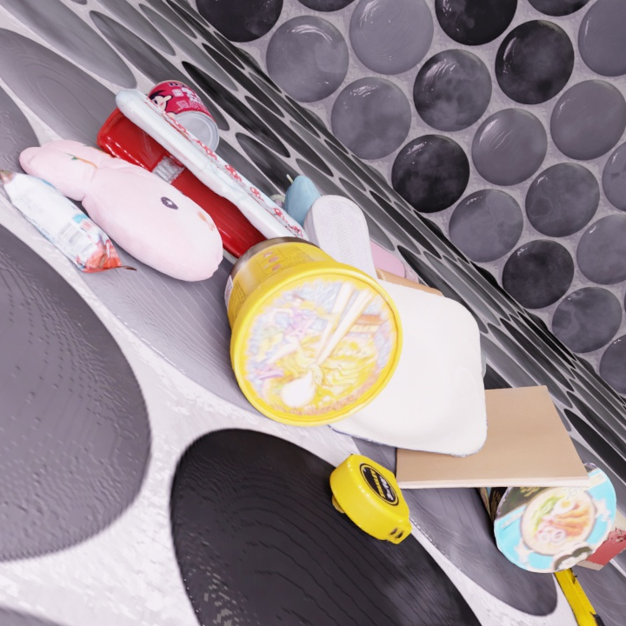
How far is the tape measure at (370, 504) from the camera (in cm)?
52.7
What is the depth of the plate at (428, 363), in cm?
68.9
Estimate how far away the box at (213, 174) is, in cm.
67.6
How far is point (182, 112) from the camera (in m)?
0.873
